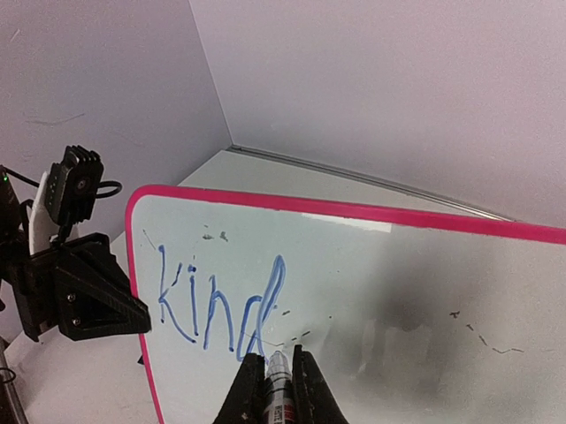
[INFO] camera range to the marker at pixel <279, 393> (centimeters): 7
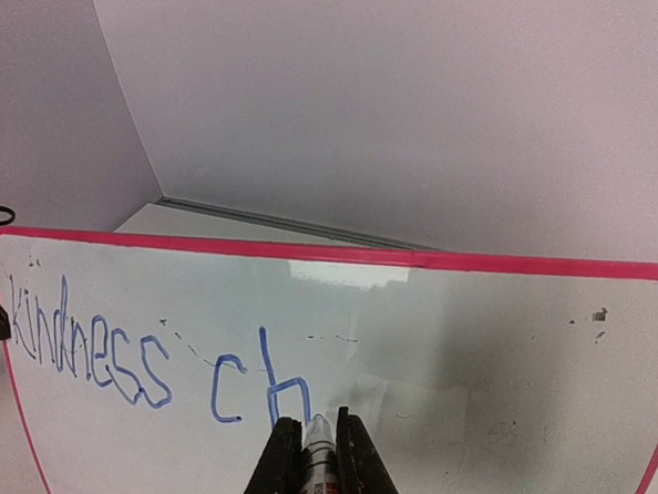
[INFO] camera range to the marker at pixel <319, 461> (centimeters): 7
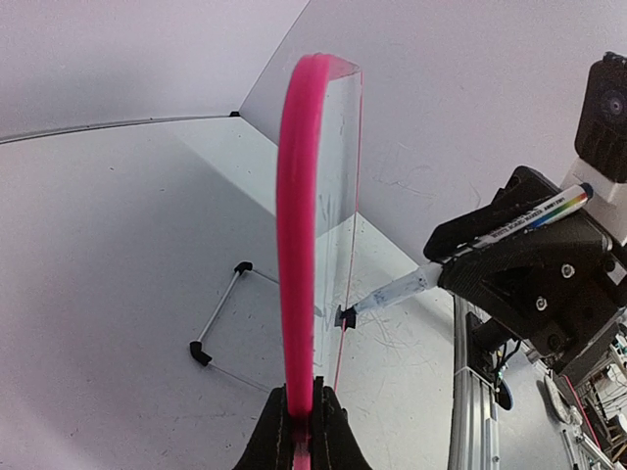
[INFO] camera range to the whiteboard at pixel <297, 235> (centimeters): 5
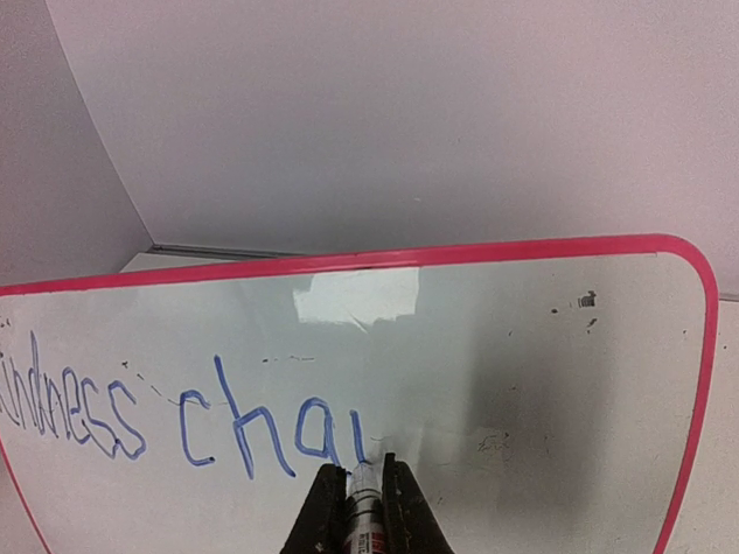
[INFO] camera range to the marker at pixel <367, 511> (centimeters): 7
